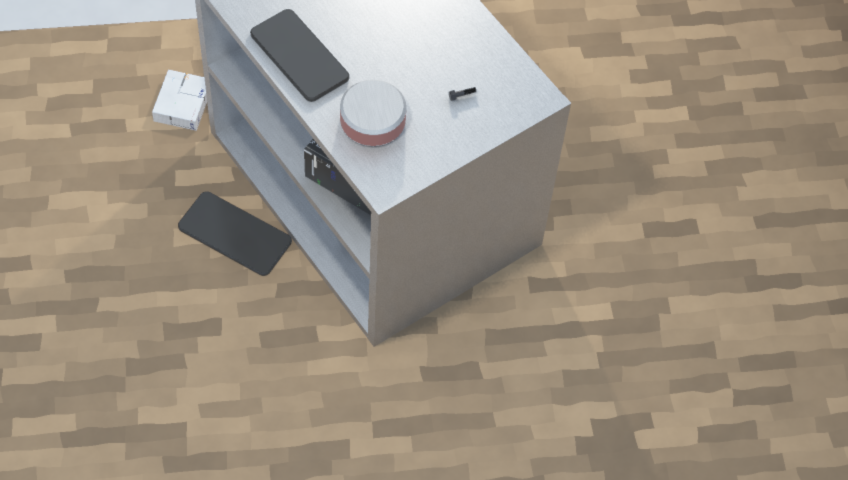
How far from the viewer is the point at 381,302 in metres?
2.324

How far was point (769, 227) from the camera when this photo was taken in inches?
100.78

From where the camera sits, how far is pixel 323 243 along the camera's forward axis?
8.186ft

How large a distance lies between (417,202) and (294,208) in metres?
0.417

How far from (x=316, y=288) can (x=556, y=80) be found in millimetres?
532

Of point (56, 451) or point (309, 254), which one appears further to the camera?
point (309, 254)

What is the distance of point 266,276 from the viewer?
8.141 feet

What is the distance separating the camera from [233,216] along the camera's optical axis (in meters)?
2.521

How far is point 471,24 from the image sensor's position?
2263 mm

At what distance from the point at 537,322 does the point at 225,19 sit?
2.081ft

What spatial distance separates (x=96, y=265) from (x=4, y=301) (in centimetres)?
14.1

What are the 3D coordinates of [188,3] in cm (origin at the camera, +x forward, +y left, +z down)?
(356.2, 49.8, -50.0)

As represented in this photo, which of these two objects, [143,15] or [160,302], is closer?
[160,302]

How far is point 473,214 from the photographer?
228.7cm

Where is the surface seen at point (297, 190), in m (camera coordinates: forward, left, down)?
(2.539, 0.191, -0.075)

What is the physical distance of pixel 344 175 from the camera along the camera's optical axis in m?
2.148

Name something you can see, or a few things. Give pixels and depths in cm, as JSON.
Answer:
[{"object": "phone", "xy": [235, 233], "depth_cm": 250.6}, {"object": "can", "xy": [373, 112], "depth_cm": 214.3}]

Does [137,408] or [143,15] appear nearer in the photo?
[137,408]
